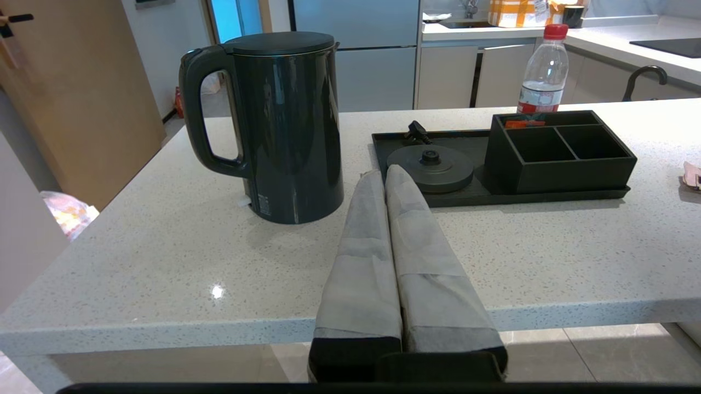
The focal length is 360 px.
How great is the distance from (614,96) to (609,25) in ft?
2.054

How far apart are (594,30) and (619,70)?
0.455 m

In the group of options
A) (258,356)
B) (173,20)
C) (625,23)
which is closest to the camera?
(258,356)

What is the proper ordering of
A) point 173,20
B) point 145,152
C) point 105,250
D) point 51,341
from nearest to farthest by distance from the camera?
point 51,341 → point 105,250 → point 145,152 → point 173,20

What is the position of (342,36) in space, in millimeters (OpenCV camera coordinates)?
(-49, -846, 1789)

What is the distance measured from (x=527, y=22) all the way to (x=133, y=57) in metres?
2.508

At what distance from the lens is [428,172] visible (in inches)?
22.12

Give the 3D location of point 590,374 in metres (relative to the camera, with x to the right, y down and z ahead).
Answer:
(0.783, 0.560, 1.166)

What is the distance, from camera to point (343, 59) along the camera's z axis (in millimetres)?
1851

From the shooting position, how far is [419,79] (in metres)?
1.999

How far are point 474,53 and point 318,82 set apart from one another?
181.8 centimetres

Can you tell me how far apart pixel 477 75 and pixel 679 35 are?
0.848m

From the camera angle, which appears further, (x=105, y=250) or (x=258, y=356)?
(x=258, y=356)

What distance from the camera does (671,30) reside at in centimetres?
162.5

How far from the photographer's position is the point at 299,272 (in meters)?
0.411

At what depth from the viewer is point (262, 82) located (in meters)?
0.390

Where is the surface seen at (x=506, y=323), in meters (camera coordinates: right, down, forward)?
(0.163, 0.126, 0.375)

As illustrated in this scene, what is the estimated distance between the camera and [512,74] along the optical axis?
200.8 centimetres

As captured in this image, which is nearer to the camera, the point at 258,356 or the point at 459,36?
the point at 258,356

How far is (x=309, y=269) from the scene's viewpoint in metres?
0.416

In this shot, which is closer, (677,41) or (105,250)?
(105,250)

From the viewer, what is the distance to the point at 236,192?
1.821ft

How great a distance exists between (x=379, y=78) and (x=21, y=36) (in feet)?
5.331
